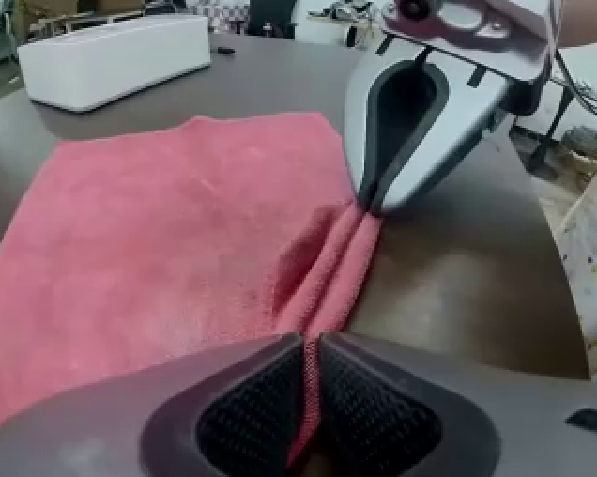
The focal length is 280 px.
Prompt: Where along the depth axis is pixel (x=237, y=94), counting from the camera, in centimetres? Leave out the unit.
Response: 32.7

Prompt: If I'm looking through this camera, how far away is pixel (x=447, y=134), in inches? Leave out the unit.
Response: 5.1

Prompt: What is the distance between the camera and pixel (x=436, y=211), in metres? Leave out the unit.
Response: 0.191

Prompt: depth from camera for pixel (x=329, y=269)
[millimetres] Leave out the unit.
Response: 144

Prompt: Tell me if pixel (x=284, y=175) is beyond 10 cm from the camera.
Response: Yes.

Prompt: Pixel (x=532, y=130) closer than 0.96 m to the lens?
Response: No.

